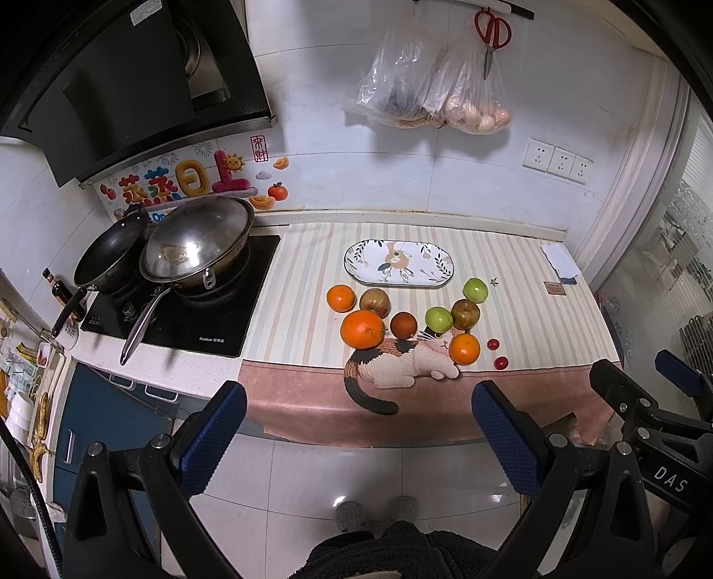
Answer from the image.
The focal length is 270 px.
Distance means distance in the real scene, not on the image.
Prompt: Measure how far point <554, 169> and point <456, 386> are from each other.
Response: 27.2 inches

Prompt: What's the range from the camera to point <554, 169>?
Response: 23.1 inches

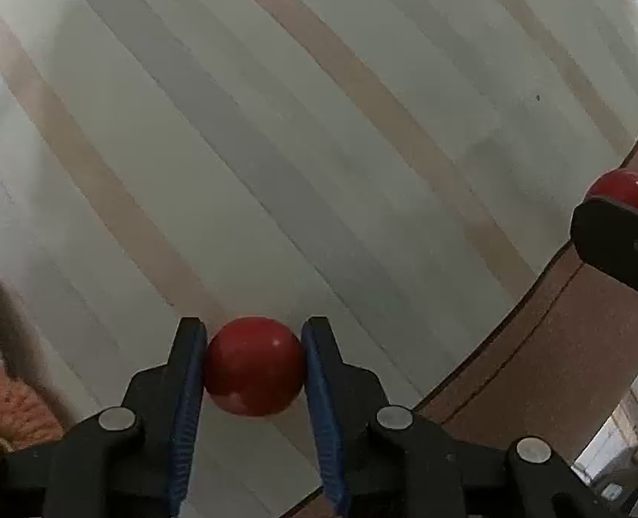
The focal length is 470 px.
Prompt: Measure how far point <532, 408> and point <392, 232> are from each other.
Response: 3.3 inches

Prompt: What's the range from the camera to point <532, 408>?
Response: 5.9 inches

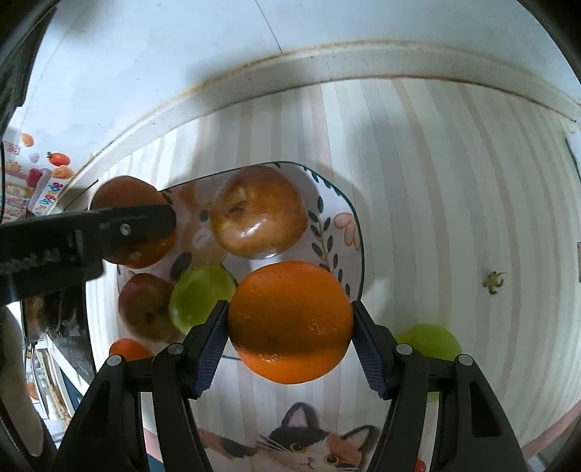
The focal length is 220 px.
Prompt: Measure how far point <421, 300> and point <319, 144> are from each other.
Response: 6.4 inches

Prompt: What's the range from the camera to point <380, 286>?
Response: 6.4 inches

